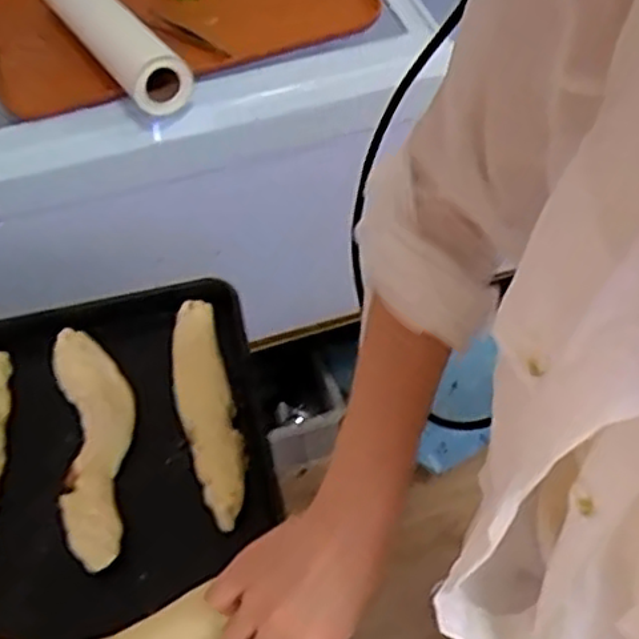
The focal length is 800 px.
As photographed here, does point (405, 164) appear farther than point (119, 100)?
No

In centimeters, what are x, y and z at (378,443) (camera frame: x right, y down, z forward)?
(3.3, 6.9, 44.6)

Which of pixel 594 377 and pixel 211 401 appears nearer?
pixel 594 377

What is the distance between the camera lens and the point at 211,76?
831mm

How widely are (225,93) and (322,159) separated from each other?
7.31 inches

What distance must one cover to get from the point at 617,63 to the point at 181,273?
0.751 metres

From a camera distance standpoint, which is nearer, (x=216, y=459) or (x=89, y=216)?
(x=216, y=459)

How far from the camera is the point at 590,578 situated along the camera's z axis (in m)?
0.267

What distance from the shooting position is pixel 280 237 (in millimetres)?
1032

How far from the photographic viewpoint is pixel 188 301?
2.396 ft

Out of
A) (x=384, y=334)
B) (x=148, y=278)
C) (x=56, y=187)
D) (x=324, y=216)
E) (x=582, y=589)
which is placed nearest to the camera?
(x=582, y=589)

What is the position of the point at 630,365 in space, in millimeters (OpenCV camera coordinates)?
(85, 13, 216)

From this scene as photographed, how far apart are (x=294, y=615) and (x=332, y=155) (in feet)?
2.197

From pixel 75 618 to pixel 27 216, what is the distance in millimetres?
432

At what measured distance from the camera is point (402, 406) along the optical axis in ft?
1.479

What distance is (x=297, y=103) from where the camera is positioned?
0.892 meters

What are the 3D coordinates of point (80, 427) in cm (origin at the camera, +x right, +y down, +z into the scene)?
(-20.4, 9.3, 69.1)

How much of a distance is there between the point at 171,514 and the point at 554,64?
45.7cm

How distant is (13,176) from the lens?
808 millimetres

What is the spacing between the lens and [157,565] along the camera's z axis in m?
0.602

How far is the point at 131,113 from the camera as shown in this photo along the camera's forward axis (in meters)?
0.850

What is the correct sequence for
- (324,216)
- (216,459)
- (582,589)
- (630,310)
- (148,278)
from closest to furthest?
(630,310)
(582,589)
(216,459)
(148,278)
(324,216)

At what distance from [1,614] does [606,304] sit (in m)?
0.519
